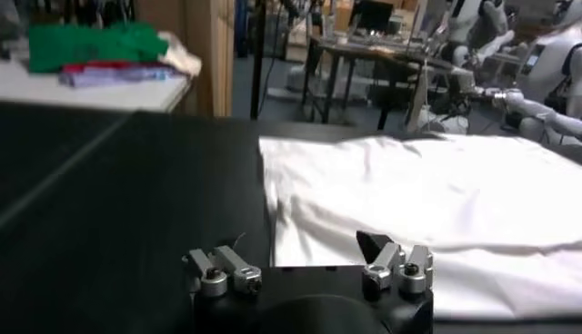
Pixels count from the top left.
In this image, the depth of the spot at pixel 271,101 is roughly three hundred thirty-eight centimetres.
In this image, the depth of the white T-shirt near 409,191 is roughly thirty-nine centimetres.
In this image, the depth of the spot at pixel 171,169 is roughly thirty-seven centimetres.
